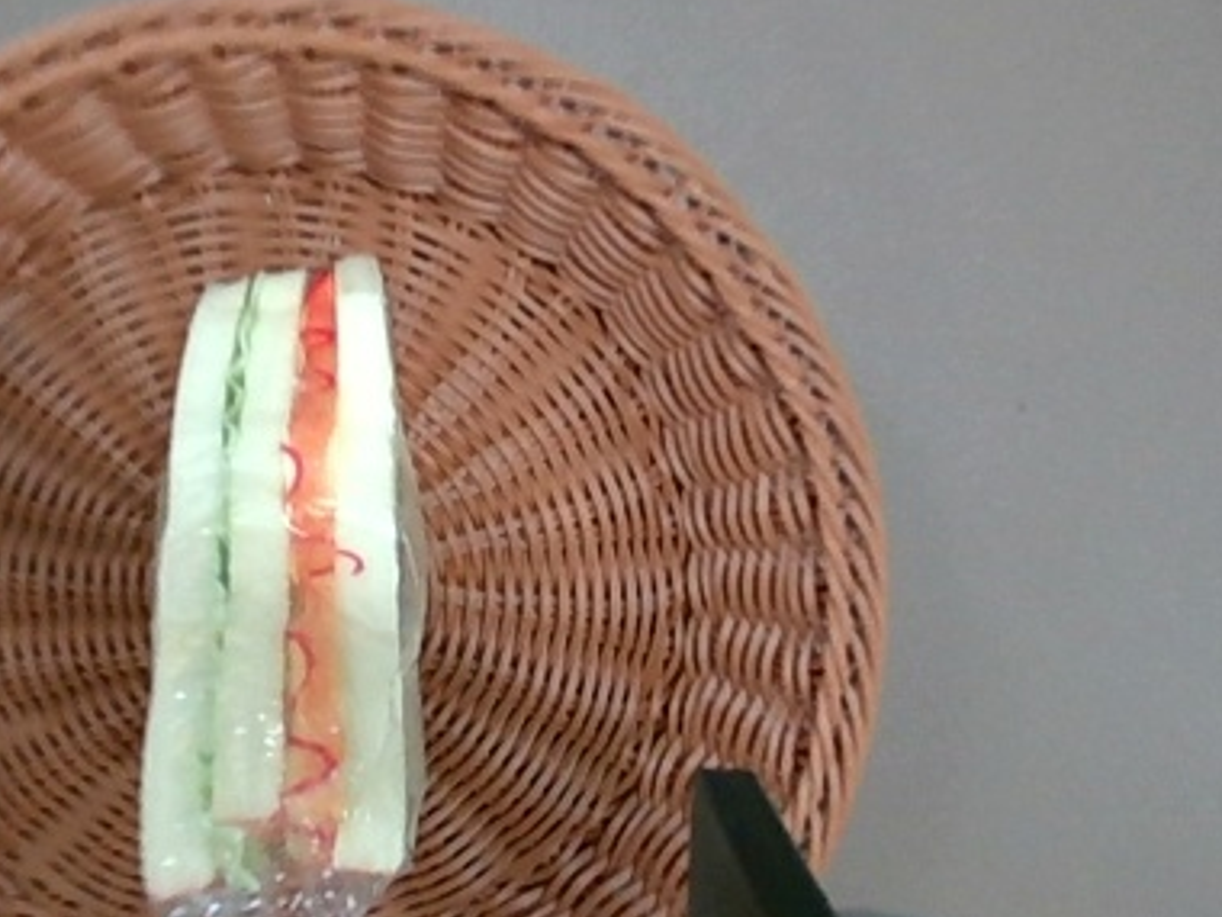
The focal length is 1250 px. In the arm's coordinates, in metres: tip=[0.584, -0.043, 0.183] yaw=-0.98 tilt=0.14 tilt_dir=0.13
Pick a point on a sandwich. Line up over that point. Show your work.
Sandwich: at (281, 596)
Going straight down, the gripper lands at: (337, 649)
Error right in the picture ≈ -0.011 m
Error up in the picture ≈ 0.009 m
Picture right, in the arm's axes = (cos(yaw), sin(yaw)) = (cos(-0.98), sin(-0.98)) = (0.557, -0.830)
Picture up, in the arm's axes = (-sin(yaw), cos(yaw)) = (0.830, 0.557)
Move = error right × picture right + error up × picture up = -0.011 × (0.557, -0.830) + 0.009 × (0.830, 0.557) = (0.001, 0.014) m
New position = tip + move = (0.584, -0.043) + (0.001, 0.014) = (0.585, -0.029) m
Distance to move = √(0.001² + 0.014²) = 0.014 m
Lined up already (within 0.02 m)? 0.014 < 0.02, so yes
